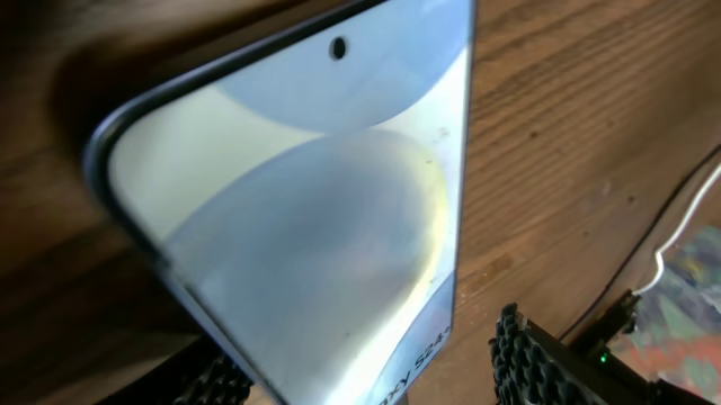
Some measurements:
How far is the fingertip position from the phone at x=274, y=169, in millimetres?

About 52 mm from the phone at x=274, y=169.

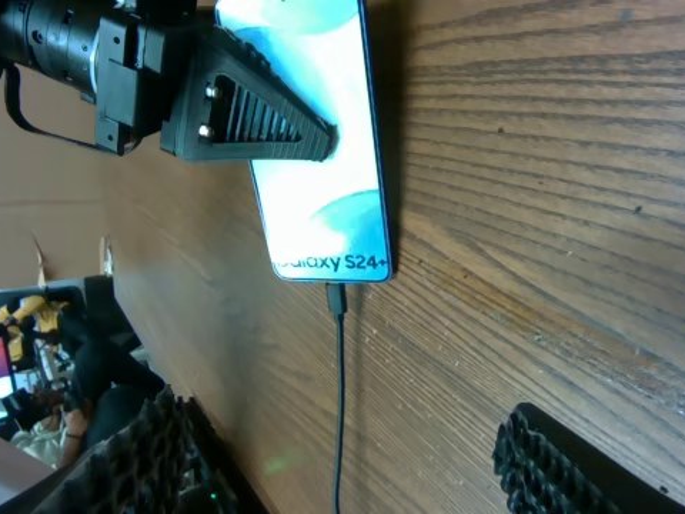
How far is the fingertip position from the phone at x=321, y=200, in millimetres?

About 176 mm from the phone at x=321, y=200.

